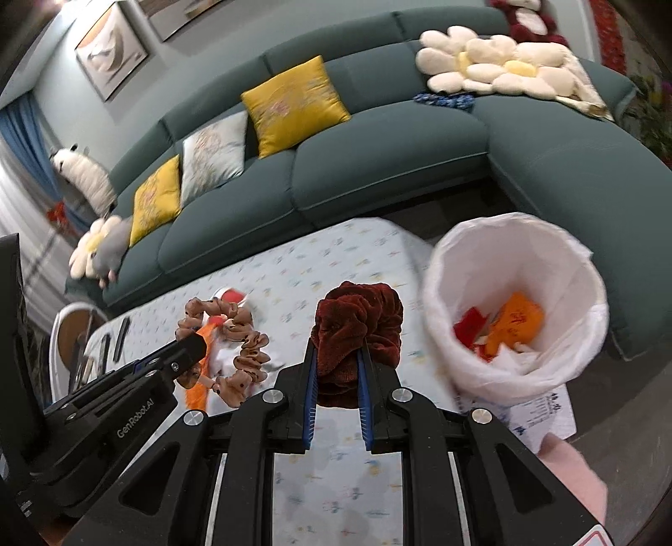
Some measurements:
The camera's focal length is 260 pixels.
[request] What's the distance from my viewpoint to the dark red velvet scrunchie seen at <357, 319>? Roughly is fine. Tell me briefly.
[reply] 116 millimetres from the camera.
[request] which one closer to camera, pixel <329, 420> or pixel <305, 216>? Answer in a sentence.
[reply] That's pixel <329, 420>.
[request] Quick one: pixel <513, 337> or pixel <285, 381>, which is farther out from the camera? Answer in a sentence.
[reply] Pixel <513, 337> is further.
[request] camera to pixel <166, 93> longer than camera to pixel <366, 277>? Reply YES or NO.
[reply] YES
